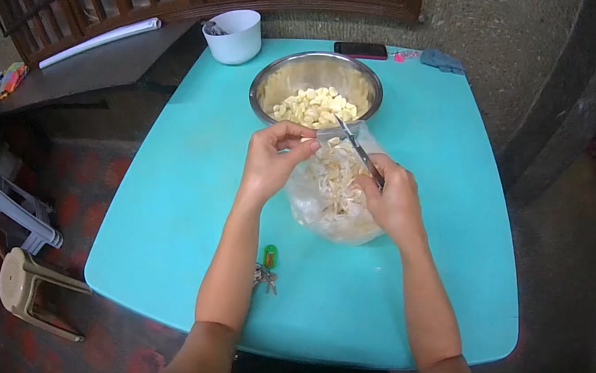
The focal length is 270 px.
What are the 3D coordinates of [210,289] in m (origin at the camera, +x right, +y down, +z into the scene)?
(-0.116, 0.137, 0.330)

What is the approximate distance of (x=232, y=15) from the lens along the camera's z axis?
0.717 meters

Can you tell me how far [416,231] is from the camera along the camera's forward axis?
295 millimetres

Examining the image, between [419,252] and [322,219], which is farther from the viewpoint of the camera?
[322,219]

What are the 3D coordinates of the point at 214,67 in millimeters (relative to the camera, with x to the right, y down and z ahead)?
(-271, -379, 787)

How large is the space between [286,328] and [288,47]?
788 millimetres

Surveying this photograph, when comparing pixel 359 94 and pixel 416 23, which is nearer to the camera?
pixel 359 94

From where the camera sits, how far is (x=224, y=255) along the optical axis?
327 millimetres

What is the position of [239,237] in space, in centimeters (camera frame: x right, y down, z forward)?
(-7.1, 6.3, 32.6)

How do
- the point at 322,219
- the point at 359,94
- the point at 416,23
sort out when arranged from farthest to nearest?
1. the point at 416,23
2. the point at 359,94
3. the point at 322,219

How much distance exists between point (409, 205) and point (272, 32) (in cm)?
81.6

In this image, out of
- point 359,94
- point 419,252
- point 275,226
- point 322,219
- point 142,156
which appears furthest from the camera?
point 142,156

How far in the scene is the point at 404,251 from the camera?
302 millimetres

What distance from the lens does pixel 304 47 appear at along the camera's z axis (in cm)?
80.6

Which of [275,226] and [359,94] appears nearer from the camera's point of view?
[275,226]

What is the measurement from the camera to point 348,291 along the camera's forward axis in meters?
0.416

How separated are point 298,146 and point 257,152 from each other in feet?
0.173

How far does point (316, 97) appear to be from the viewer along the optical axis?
639 millimetres

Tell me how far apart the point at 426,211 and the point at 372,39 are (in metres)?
0.619

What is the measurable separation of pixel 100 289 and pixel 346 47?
3.063 feet

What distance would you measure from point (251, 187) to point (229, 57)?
0.596m

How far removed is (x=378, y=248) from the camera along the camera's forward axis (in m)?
0.456

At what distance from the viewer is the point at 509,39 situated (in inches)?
24.35
